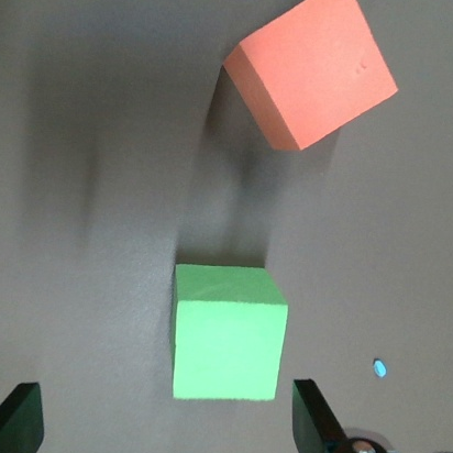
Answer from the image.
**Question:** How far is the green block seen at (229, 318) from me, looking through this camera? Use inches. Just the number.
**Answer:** 9.1

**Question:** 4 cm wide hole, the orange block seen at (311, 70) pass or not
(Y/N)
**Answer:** N

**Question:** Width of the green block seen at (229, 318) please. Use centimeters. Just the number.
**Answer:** 6.1

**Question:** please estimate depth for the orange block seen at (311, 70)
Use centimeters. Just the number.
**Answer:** 21.1

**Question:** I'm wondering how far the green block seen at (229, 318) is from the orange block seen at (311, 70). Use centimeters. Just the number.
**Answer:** 13.5

